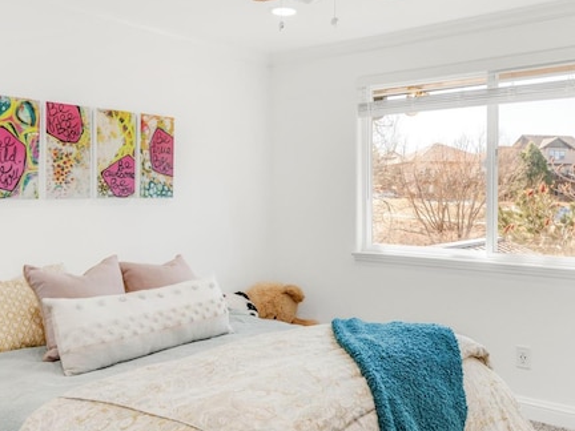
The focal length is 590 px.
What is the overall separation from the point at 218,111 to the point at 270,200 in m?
0.83

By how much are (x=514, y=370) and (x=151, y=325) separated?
2.19 m

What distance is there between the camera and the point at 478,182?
3693 mm

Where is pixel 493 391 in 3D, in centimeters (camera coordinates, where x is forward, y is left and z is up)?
(231, -81, -70)

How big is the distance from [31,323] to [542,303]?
267 centimetres

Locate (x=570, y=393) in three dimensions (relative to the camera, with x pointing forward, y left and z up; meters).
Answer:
(3.27, -1.58, -0.99)

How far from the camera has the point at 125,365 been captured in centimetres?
234

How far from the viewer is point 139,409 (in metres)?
1.69

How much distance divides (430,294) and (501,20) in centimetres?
171

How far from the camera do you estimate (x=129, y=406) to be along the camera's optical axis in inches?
67.5

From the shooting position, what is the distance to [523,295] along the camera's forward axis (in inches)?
134

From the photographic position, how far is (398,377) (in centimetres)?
199

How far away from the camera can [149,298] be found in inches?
102

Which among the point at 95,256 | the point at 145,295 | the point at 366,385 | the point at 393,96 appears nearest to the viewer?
the point at 366,385

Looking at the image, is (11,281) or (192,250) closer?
(11,281)

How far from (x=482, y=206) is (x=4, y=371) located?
278cm

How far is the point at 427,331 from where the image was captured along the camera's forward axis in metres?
2.29

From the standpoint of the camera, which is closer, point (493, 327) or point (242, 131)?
point (493, 327)

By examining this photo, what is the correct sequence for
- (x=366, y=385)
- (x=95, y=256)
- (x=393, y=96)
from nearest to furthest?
(x=366, y=385) → (x=95, y=256) → (x=393, y=96)

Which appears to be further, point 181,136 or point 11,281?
point 181,136

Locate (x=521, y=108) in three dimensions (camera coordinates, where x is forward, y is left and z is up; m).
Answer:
(3.49, -1.39, 0.64)

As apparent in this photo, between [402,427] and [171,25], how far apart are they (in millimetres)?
2770

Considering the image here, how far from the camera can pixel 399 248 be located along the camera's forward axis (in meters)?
4.05
